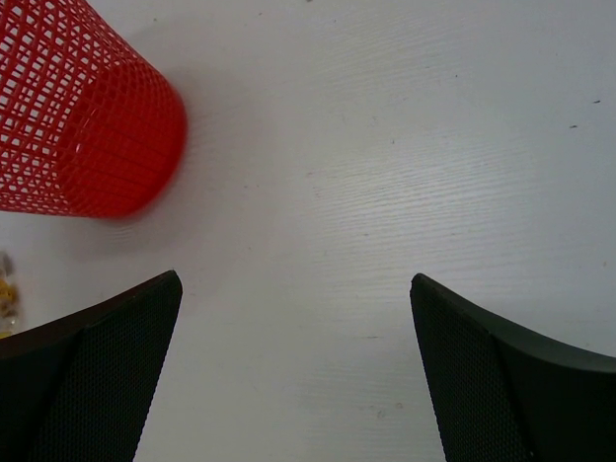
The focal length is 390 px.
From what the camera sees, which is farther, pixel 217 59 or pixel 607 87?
pixel 217 59

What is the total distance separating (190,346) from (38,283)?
0.242 meters

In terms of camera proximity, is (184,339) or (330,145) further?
(184,339)

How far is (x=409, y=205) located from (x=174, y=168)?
24.5 centimetres

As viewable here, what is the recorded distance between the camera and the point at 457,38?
1.018 feet

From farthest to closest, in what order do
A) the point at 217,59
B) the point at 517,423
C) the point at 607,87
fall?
the point at 217,59 → the point at 607,87 → the point at 517,423

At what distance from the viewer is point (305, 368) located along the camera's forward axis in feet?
1.021

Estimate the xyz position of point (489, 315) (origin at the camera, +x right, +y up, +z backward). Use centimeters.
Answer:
(4.7, -2.2, -9.8)

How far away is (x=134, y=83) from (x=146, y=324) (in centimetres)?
28.8

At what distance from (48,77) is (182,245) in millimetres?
176

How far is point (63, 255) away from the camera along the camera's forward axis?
45.2 centimetres

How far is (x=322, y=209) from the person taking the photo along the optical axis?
0.331 metres

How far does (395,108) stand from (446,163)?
65 millimetres

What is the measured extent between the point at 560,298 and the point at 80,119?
0.368 metres

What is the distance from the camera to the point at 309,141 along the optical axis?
1.141 feet

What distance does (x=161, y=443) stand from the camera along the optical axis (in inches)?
13.87

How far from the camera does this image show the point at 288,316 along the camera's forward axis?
325 millimetres

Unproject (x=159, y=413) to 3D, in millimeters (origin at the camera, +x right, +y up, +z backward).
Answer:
(-140, -172, -360)

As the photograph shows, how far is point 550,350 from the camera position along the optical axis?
0.075m

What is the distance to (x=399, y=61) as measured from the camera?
32.7cm

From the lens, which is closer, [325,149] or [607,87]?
[607,87]

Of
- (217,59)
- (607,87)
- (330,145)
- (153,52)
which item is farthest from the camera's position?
(153,52)

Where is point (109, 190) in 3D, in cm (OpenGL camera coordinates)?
(-18.3, 3.8, -35.6)
